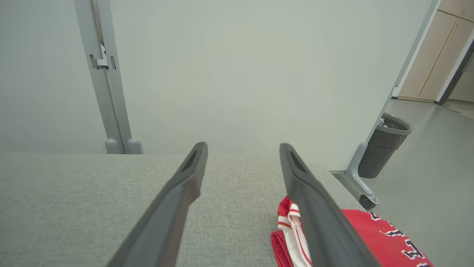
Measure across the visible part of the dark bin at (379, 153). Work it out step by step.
True size ≈ 35.5 cm
Edges: (367, 177), (399, 118)
Apparent size = √((399 − 367)² + (177 − 118)²) = 67 px
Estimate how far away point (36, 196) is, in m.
0.228
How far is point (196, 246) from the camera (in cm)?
20.3
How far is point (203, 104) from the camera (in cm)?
59.9
